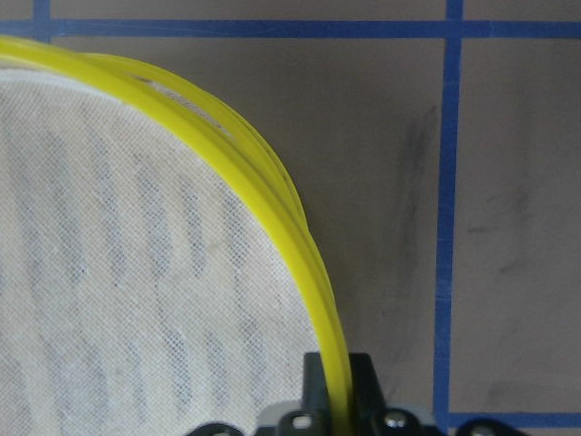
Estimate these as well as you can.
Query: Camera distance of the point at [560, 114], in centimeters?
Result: About 26.6 centimeters.
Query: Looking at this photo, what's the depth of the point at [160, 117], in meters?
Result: 0.115 meters, roughly.
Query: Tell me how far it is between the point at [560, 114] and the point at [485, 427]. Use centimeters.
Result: It's about 22.6 centimeters.
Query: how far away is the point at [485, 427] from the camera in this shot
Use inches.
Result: 4.1 inches, roughly.
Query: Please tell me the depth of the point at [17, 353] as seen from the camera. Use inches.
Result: Looks like 6.7 inches.
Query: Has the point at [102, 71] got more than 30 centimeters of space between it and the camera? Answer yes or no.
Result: No
